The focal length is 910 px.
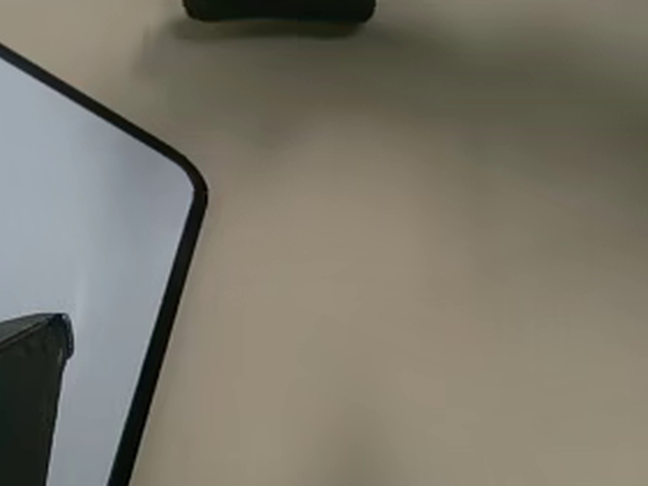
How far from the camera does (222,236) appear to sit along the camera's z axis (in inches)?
10.15

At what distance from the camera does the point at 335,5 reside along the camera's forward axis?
318 millimetres

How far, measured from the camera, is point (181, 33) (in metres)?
0.335

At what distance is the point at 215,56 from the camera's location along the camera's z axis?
32.5 centimetres

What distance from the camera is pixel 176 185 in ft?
0.883
